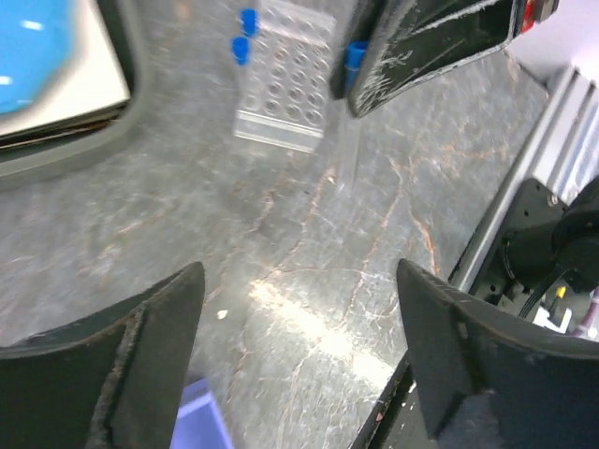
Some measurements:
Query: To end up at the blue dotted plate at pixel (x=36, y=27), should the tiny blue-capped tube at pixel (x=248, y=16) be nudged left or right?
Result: left
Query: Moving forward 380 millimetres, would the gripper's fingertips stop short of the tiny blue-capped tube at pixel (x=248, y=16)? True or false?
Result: false
